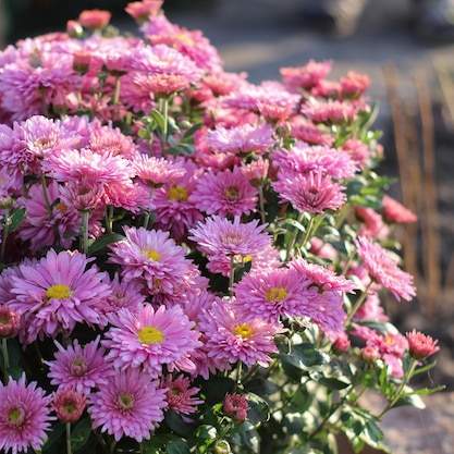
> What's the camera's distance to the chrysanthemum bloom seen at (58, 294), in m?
0.672 m
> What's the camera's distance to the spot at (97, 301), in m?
0.670 m
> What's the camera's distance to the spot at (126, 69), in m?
0.805 m
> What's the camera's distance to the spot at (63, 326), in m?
0.670 m
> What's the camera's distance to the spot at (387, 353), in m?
0.811 m
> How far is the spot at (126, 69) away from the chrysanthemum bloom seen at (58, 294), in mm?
197 mm
